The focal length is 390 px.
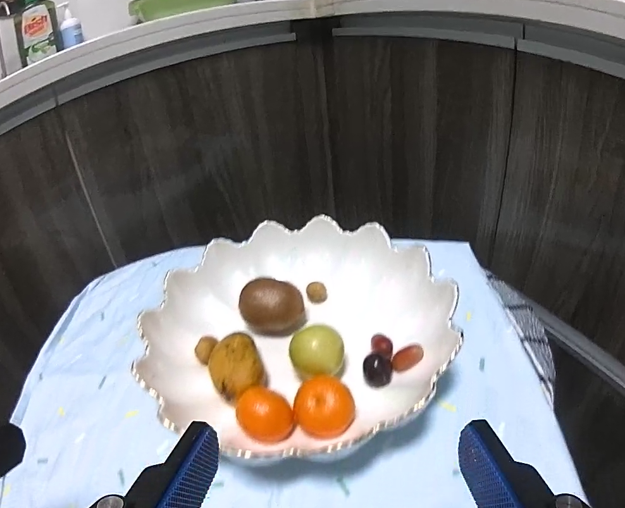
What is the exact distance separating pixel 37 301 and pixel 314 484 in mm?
556

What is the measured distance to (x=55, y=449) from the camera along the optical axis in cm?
28.4

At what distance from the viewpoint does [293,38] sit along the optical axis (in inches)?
23.56

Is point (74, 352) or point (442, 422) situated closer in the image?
point (442, 422)

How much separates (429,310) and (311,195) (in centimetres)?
47.7

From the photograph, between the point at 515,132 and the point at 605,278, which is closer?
the point at 605,278

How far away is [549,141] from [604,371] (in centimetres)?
28.3

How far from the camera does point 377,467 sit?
0.842 ft

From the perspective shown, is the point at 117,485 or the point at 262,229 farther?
the point at 262,229

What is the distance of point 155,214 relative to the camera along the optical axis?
0.610m

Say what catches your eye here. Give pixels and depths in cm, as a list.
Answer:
- kiwi [270,305]: 35.9 cm
- mango [236,363]: 30.7 cm
- white bowl [297,259]: 43.6 cm
- green apple [316,350]: 30.7 cm

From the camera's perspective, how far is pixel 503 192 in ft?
1.426

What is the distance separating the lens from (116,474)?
265 mm

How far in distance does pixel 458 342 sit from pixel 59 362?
16.83 inches

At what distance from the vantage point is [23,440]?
4.50 inches

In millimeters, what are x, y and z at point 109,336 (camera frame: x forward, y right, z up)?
(412, -243, -88)

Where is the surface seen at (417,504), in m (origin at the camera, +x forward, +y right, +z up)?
(0.225, 0.073, -0.174)

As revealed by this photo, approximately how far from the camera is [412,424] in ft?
0.933
